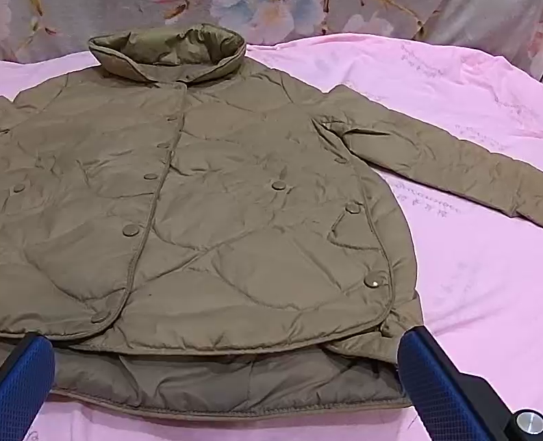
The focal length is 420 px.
* **the spot at pixel <272, 13> camera range:** 29.7 inches
* **farther object (the spot at pixel <29, 152> | the spot at pixel <98, 198>):** the spot at pixel <29, 152>
* **the spot at pixel <457, 81> observed depth:** 29.8 inches
* **the spot at pixel <50, 107> depth from viewpoint:** 20.9 inches
* **less depth (the spot at pixel <390, 92> vs the spot at pixel <485, 319>):** the spot at pixel <485, 319>
* **the spot at pixel <485, 319> / the spot at pixel <50, 107> distance:** 23.1 inches
